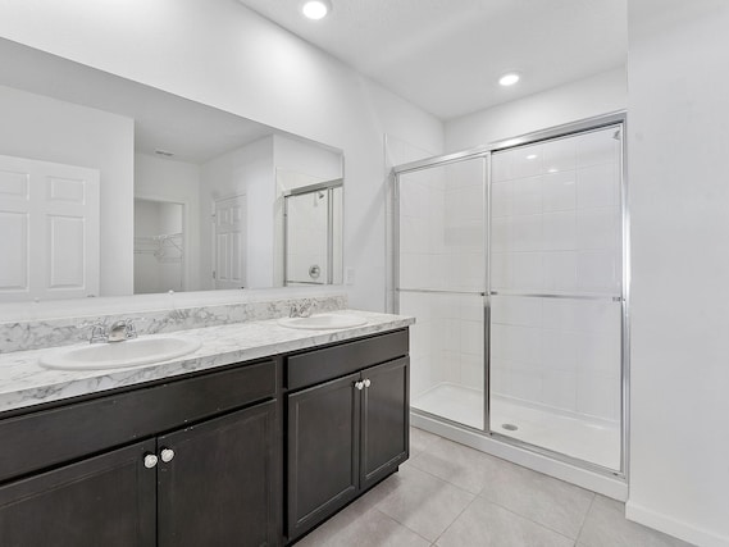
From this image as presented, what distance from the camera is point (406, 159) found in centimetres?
305

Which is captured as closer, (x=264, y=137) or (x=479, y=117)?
(x=264, y=137)

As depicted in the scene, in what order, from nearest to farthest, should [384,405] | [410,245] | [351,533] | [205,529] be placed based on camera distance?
[205,529] < [351,533] < [384,405] < [410,245]

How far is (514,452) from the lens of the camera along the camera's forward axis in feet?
7.31

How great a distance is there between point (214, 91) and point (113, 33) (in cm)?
44

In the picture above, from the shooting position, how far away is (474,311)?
10.7ft

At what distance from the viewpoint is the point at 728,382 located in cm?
154

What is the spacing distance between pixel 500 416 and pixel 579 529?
125cm

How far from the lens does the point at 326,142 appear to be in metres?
2.33

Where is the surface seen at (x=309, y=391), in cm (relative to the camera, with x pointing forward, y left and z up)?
(148, 23, -49)

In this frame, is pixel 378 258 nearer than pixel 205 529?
No

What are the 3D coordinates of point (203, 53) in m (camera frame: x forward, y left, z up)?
(1.71, 0.79, 1.08)

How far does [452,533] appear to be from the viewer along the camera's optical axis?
1.60m

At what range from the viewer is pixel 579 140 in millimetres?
2774

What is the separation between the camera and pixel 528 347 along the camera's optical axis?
10.0ft

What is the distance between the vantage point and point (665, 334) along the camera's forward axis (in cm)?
167

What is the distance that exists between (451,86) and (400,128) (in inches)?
19.5

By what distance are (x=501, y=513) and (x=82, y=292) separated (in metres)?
2.10

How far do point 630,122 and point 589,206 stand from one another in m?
1.10

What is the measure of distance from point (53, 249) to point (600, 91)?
11.4 ft

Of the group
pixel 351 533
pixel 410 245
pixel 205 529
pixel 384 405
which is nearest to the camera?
pixel 205 529

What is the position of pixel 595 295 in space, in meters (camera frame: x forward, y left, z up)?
(2.08, -1.29, -0.12)
